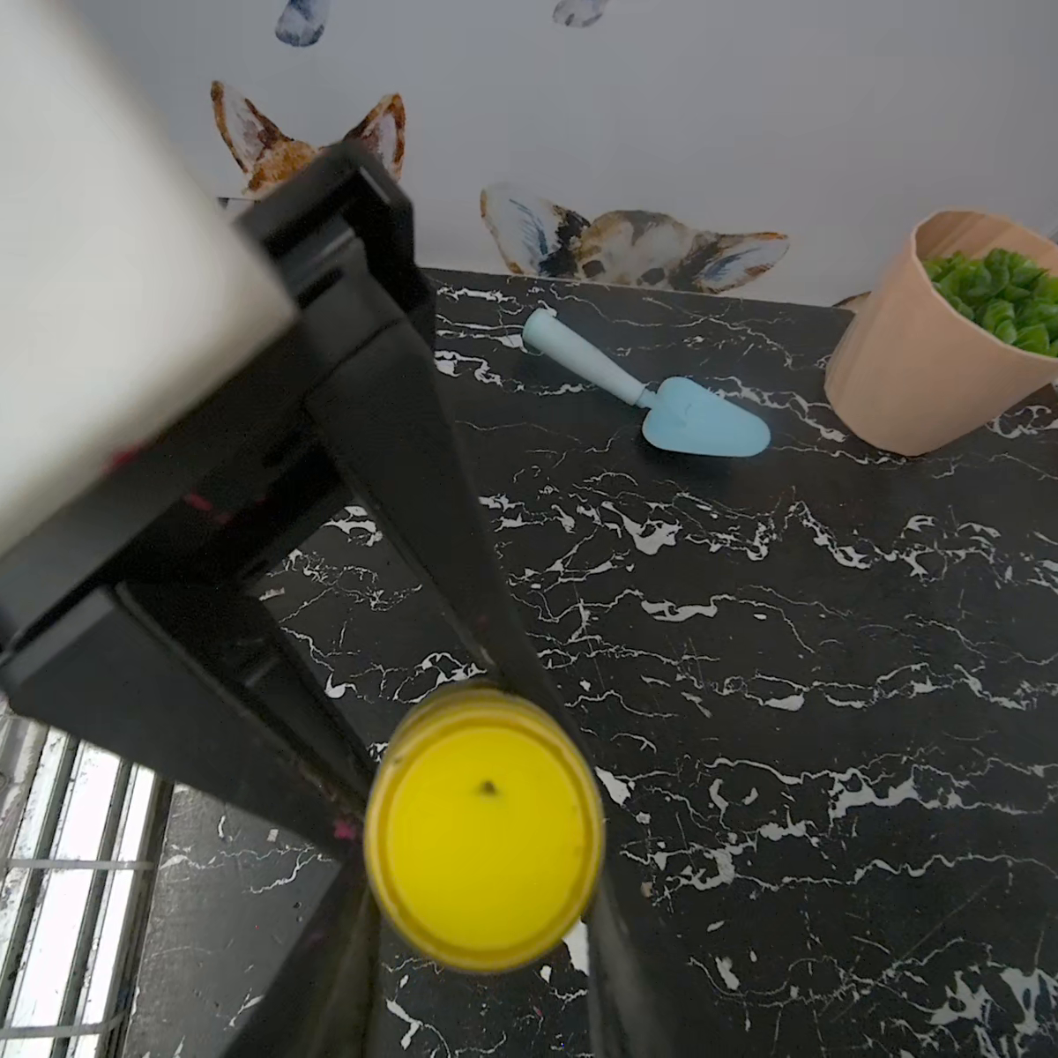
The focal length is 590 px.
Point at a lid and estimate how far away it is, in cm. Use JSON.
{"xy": [487, 825], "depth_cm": 8.0}
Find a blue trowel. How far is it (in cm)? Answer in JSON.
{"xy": [669, 404], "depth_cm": 44.8}
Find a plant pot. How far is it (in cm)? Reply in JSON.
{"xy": [963, 367], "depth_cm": 37.8}
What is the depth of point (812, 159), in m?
0.475
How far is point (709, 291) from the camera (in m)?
0.582
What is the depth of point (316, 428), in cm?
8.7
